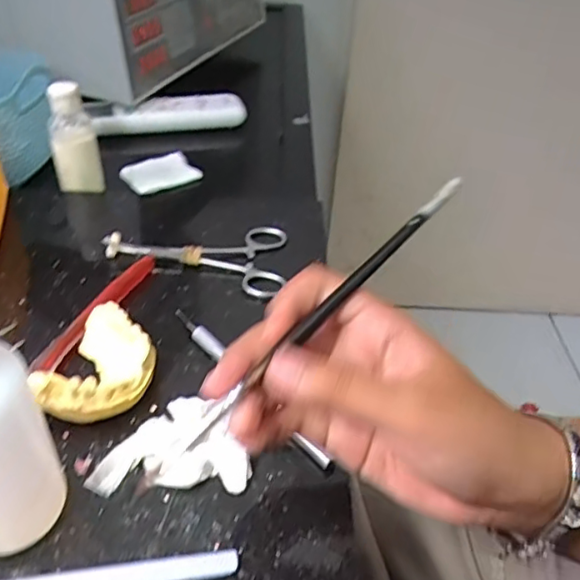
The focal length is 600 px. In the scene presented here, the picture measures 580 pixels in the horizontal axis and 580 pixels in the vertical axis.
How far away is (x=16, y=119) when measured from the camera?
464 mm

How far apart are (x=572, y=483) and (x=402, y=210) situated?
3.574 ft

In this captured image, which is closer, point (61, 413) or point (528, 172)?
point (61, 413)

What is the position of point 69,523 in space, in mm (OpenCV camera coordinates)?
(-97, 103, 264)

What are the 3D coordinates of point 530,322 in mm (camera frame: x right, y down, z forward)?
(629, 86, 1573)

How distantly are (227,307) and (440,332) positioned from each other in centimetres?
134.1

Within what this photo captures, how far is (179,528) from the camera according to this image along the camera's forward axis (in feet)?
0.874

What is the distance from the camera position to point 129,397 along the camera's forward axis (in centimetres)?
30.4

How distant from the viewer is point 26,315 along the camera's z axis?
1.184 feet

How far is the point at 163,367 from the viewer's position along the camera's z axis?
0.336 meters

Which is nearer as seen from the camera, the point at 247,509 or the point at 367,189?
the point at 247,509

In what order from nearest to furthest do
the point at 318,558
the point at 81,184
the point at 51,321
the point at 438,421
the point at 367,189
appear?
the point at 438,421, the point at 318,558, the point at 51,321, the point at 81,184, the point at 367,189

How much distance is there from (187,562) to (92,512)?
51 mm

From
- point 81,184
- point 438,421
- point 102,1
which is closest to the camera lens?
point 438,421

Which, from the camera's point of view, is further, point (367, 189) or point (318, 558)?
point (367, 189)

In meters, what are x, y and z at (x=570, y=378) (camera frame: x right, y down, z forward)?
(0.757, 0.240, 1.623)

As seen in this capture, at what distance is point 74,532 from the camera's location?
26.1cm

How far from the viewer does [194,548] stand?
0.260 metres

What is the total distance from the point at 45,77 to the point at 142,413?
0.321 meters

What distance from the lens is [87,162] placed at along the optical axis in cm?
46.5

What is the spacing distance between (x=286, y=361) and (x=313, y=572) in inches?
3.80

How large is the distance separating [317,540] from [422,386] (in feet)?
0.300

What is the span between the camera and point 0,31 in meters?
0.579
